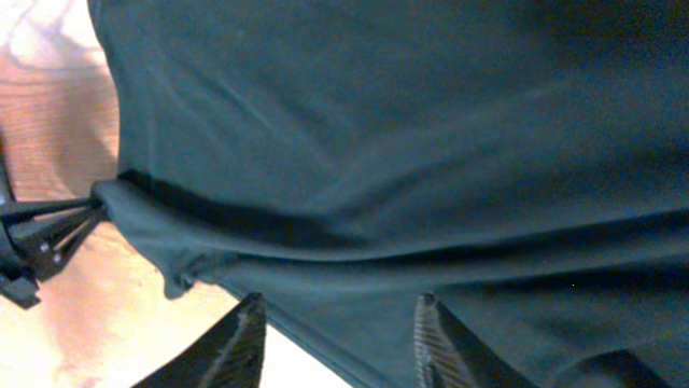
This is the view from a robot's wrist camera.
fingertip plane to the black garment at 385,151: 16 cm.
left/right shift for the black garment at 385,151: Right by 3 cm.
